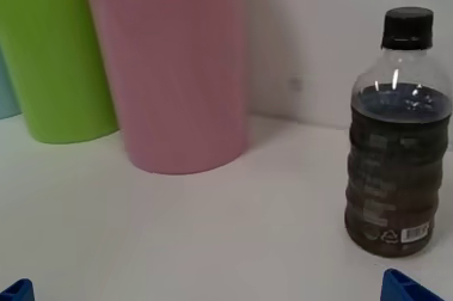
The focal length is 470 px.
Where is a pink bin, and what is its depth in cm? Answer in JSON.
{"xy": [171, 34], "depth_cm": 42.2}
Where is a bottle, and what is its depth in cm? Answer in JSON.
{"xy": [401, 118], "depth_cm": 30.8}
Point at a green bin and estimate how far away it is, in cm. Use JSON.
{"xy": [40, 12], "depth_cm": 50.3}
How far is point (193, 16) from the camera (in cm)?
41.8
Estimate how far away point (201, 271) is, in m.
0.371
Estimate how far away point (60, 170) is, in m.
0.533
